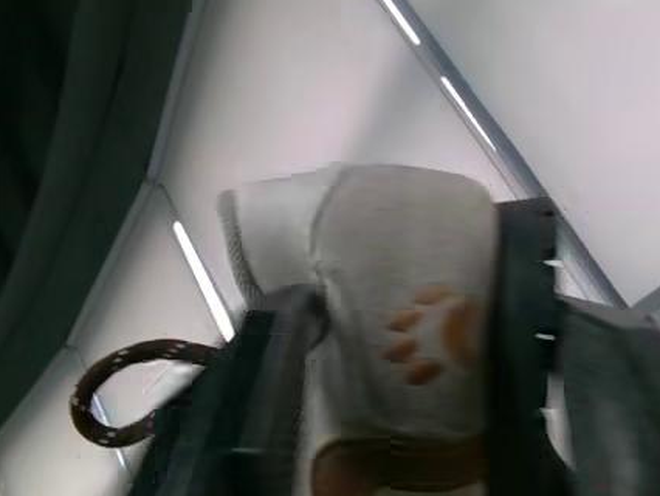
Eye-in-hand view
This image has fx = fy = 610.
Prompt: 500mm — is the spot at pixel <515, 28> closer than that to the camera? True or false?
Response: false

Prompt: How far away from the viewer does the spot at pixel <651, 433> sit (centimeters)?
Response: about 7.6cm

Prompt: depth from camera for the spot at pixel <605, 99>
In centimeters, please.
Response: about 94.4cm

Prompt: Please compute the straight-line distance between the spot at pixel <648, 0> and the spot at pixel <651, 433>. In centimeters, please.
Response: about 97.8cm

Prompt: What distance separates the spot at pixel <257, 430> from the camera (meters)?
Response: about 0.079m

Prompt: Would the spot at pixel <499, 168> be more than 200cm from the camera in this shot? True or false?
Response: false

